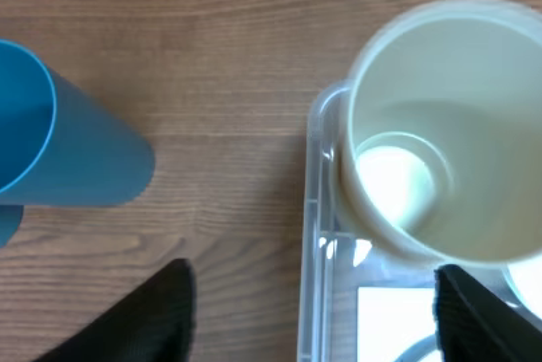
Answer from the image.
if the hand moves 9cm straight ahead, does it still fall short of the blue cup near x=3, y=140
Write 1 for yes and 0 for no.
1
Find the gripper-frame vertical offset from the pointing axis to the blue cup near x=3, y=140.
down by 7.0cm
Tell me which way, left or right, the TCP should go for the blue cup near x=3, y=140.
left
